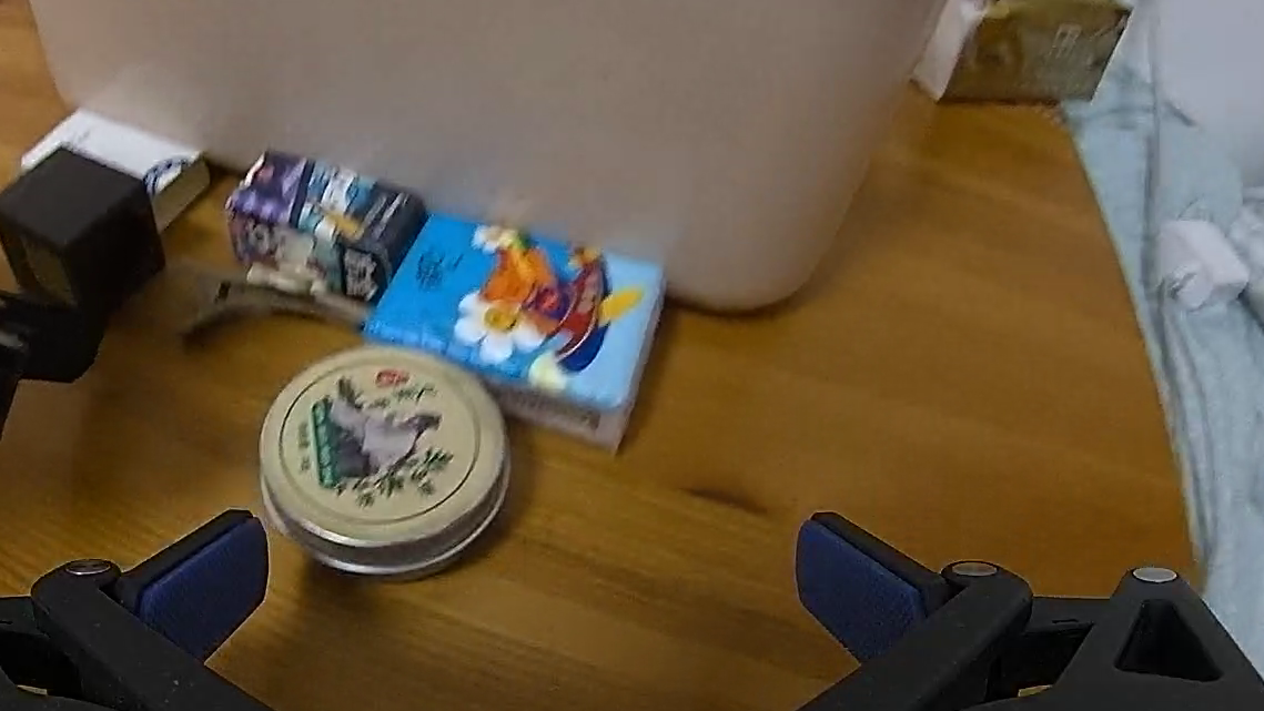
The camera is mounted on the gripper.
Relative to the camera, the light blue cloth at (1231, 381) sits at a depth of 0.34 m.
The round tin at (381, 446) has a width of 0.05 m.
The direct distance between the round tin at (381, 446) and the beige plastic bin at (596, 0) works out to 0.10 m.
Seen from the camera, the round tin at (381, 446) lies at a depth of 0.17 m.
